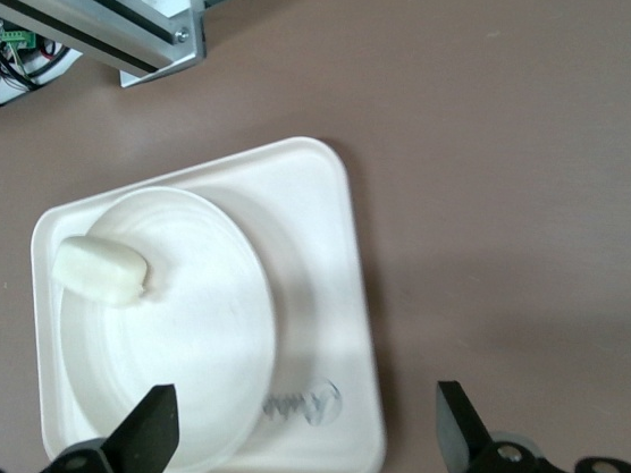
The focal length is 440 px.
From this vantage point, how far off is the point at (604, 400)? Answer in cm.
~21.4 centimetres
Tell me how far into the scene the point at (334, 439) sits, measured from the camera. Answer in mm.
~273 millimetres
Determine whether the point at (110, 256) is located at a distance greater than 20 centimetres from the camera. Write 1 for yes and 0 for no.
1
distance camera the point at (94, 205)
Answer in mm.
~376 millimetres
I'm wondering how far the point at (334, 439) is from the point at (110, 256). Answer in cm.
~20.0 centimetres
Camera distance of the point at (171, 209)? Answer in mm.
~328 millimetres
